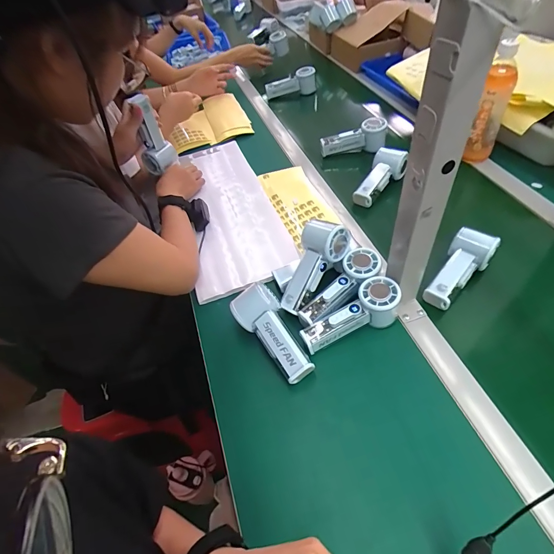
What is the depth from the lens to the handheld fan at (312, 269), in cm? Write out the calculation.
Opposite edges: (325, 221), (295, 315)
Actual size parallel to the image plane ≈ 15.5 cm
Size in the image = √((325 - 295)² + (315 - 221)²) = 99 px
Focal length ≈ 350 px
Depth = focal length · actual size / size in the image = 350 · 15.5 / 99 = 54.8 cm
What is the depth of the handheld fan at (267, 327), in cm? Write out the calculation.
Opposite edges: (242, 291), (308, 374)
Actual size parallel to the image plane ≈ 15.2 cm
Size in the image = √((308 - 242)² + (374 - 291)²) = 106 px
Depth = focal length · actual size / size in the image = 350 · 15.2 / 106 = 50.2 cm
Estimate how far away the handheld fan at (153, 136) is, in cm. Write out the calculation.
Opposite edges: (128, 98), (166, 169)
Actual size parallel to the image plane ≈ 16.8 cm
Size in the image = √((166 - 128)² + (169 - 98)²) = 81 px
Depth = focal length · actual size / size in the image = 350 · 16.8 / 81 = 72.6 cm
